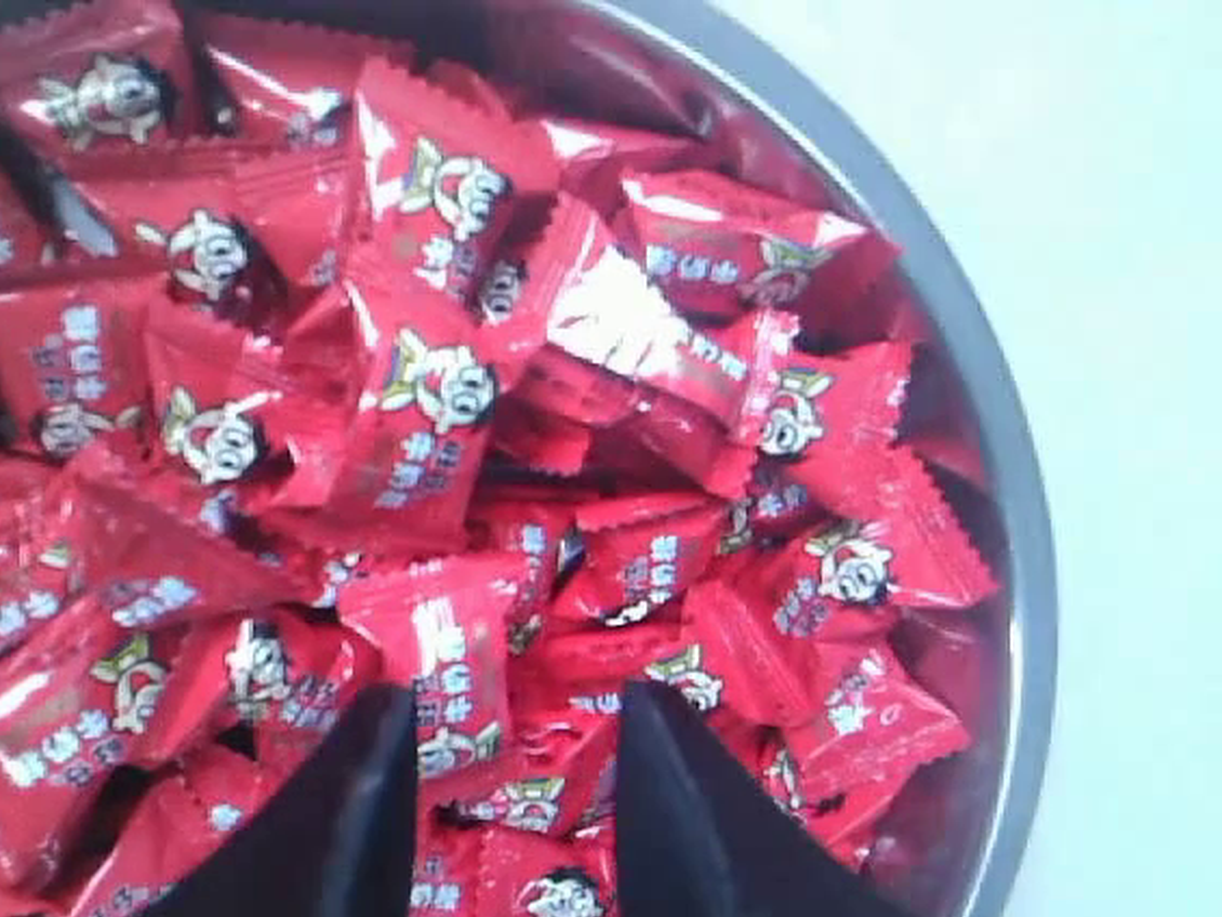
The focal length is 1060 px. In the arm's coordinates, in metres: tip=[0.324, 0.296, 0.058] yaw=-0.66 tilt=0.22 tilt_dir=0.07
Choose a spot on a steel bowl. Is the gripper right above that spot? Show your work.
Steel bowl: at (647, 63)
Where the gripper would land: (475, 635)
Gap right in the image ≈ 0.025 m
Gap up in the image ≈ 0.082 m
Image right, in the arm's axes = (cos(yaw), sin(yaw)) = (cos(-0.66), sin(-0.66)) = (0.790, -0.613)
Image up, in the arm's axes = (-sin(yaw), cos(yaw)) = (0.613, 0.790)
Move = gap right * image right + gap up * image up = 0.025 * (0.790, -0.613) + 0.082 * (0.613, 0.790) = (0.070, 0.049) m
Target = tip + move = (0.324, 0.296) + (0.070, 0.049) = (0.394, 0.345) m
Length of the move = sqrt(0.070^2 + 0.049^2) = 0.085 m
Lined up (within 0.02 m)? 0.085 >= 0.02, so no
